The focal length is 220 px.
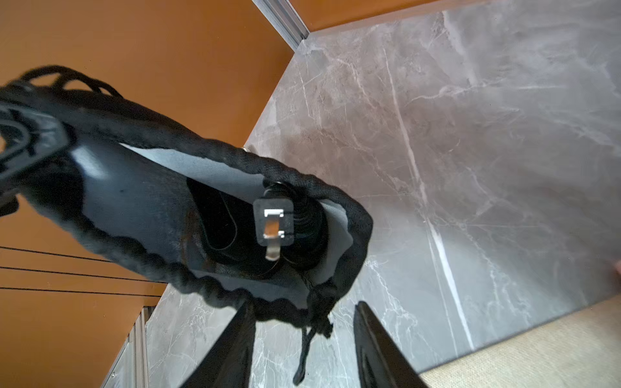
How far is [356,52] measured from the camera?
347 millimetres

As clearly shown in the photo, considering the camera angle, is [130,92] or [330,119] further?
[130,92]

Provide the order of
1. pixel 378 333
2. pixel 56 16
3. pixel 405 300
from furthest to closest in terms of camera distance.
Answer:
pixel 56 16 > pixel 405 300 > pixel 378 333

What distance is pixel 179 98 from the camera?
1.451 ft

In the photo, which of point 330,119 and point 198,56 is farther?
point 198,56

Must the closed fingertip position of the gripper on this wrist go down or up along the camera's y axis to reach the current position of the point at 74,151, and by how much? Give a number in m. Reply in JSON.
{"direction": "up", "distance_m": 0.067}

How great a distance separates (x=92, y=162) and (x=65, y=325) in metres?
0.60

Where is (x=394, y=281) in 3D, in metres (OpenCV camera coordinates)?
(0.082, 0.077, 0.196)

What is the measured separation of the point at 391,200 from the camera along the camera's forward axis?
223 millimetres

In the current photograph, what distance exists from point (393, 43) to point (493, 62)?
0.13 metres

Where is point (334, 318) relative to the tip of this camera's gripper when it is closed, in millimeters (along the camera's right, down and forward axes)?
(31, 71, 124)

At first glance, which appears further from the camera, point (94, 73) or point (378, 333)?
point (94, 73)

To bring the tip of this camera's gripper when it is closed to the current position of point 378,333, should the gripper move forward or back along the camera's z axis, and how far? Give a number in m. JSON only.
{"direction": "back", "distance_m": 0.025}

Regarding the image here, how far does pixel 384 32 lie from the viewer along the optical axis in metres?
0.32

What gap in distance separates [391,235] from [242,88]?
0.45 m

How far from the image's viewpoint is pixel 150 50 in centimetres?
39.3

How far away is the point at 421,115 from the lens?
23.5 cm

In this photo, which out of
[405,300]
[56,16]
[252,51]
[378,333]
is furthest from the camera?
[252,51]

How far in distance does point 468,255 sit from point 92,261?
0.63 metres

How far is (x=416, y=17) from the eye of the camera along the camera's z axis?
0.29 m

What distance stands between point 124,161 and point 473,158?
25.2 centimetres

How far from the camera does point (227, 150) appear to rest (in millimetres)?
99

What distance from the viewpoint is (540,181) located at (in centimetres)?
15.7

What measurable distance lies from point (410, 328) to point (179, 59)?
533 millimetres

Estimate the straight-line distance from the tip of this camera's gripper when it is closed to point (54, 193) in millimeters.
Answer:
122

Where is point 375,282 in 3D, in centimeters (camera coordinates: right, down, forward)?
(6.8, 8.2, 20.6)

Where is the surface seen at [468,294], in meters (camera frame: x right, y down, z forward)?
(0.122, 0.073, 0.161)
